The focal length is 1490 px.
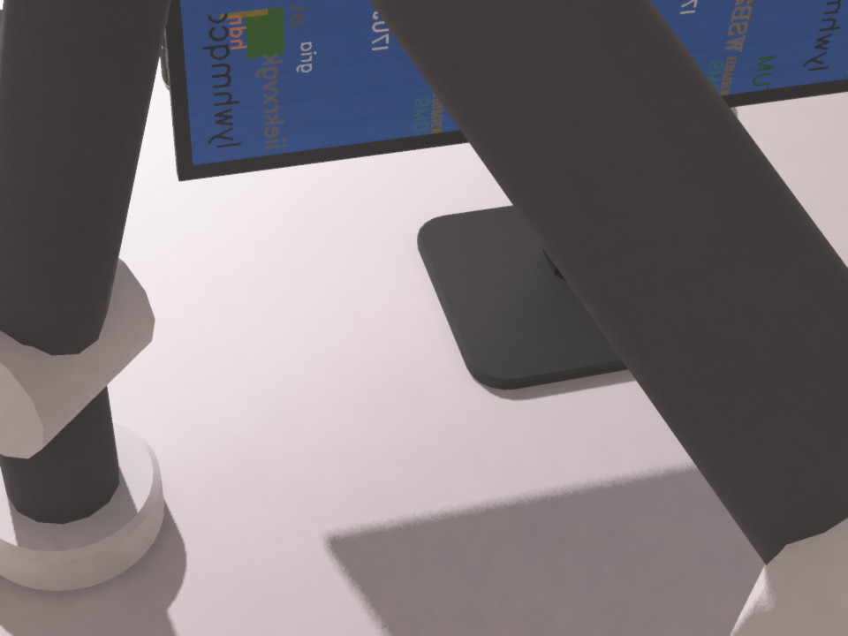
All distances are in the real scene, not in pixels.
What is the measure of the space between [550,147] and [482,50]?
3.1 centimetres

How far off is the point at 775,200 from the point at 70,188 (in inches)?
13.69

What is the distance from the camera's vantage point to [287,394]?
37.45 inches

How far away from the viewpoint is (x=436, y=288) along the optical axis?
3.341 ft

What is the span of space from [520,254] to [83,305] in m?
0.41

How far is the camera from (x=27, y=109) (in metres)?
0.60

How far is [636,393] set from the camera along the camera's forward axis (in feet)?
3.17

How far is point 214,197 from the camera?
1.09 meters

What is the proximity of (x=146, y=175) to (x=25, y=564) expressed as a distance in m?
0.37

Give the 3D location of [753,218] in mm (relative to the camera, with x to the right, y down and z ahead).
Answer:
(84, -25, 379)

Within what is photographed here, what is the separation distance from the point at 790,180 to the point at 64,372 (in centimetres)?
62.1

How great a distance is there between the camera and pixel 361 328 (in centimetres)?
99.8

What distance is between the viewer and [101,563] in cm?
82.5

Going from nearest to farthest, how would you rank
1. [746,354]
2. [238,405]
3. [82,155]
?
[746,354] < [82,155] < [238,405]

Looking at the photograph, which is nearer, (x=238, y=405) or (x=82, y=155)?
(x=82, y=155)

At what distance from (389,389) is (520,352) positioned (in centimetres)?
9.0

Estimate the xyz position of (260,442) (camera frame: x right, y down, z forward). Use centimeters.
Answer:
(-10.1, 7.7, 92.1)

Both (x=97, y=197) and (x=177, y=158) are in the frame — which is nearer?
(x=97, y=197)

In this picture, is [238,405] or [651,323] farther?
[238,405]

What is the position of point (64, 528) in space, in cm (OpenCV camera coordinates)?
(-19.9, 11.7, 82.4)

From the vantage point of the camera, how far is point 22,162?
2.054ft

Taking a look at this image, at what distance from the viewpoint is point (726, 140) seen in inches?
15.21

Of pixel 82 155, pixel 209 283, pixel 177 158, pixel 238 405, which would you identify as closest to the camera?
pixel 82 155
